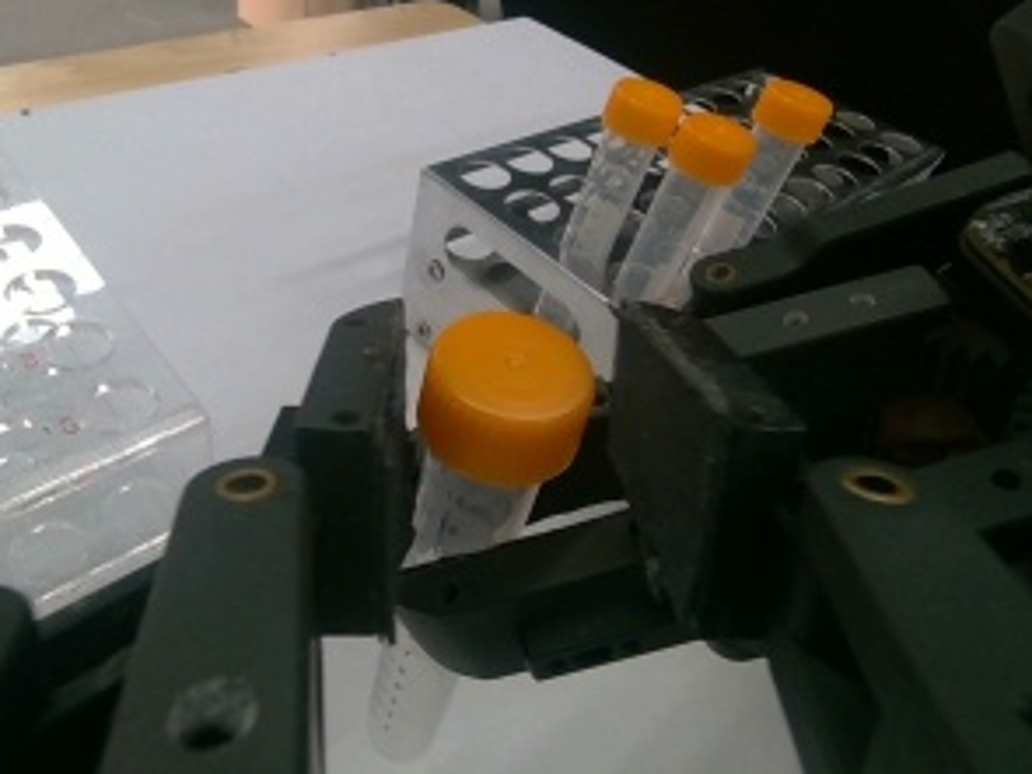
Planning a pinch grasp on the orange cap at pixel column 509, row 379: how wide is it? Reply in plain English.
Roughly 0.8 inches.
